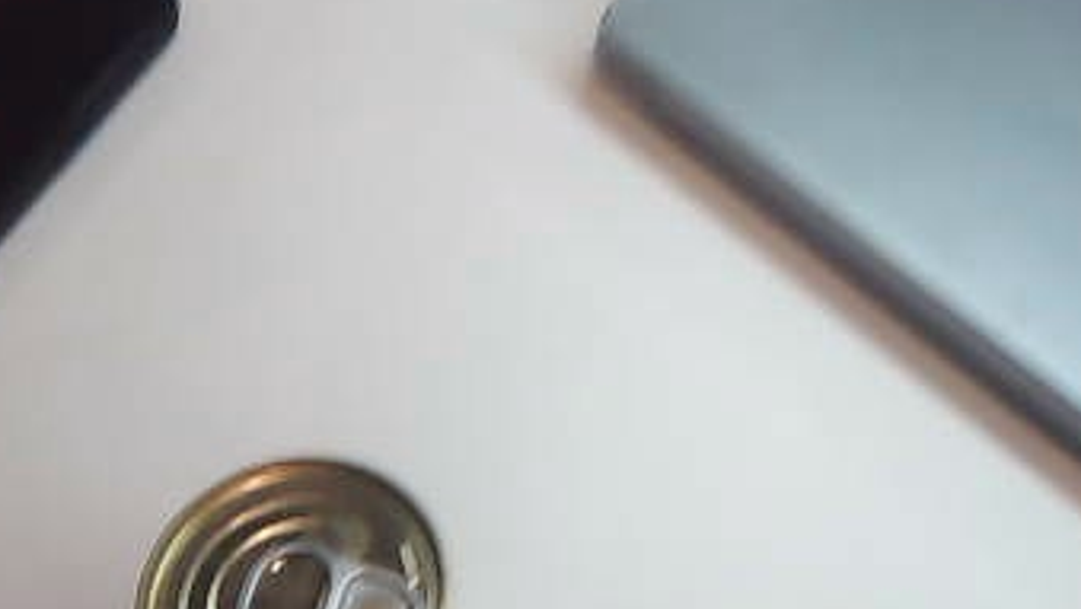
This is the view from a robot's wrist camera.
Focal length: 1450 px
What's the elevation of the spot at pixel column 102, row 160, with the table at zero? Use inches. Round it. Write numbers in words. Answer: zero inches
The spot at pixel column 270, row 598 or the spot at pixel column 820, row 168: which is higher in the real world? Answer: the spot at pixel column 270, row 598
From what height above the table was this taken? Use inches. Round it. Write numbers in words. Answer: thirteen inches
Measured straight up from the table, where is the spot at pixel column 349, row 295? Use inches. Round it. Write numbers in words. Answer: zero inches
